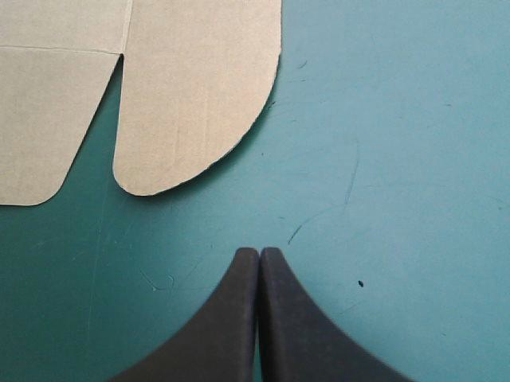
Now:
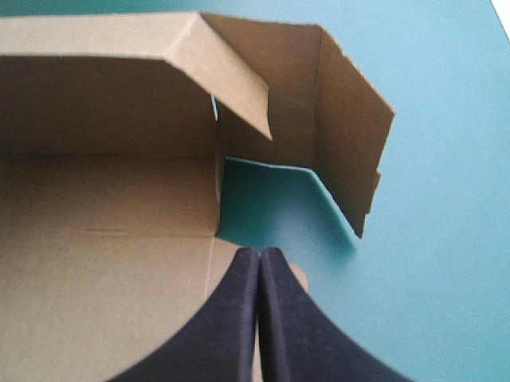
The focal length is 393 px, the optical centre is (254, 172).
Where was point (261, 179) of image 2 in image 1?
out of view
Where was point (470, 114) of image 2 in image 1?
out of view
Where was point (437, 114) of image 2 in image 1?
out of view
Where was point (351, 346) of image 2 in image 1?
on the gripper
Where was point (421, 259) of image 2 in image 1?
out of view
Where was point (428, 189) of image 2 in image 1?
out of view
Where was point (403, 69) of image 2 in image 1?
out of view
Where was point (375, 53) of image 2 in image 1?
out of view
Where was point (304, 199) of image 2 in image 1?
out of view
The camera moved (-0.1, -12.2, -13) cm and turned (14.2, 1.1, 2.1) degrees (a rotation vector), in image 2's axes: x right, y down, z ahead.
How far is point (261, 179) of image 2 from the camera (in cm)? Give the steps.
Match in image 1: out of view, so can't triangulate
Estimated depth ≈ 44.2 cm
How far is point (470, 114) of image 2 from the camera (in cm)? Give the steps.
Match in image 1: out of view, so can't triangulate
Estimated depth ≈ 47.4 cm
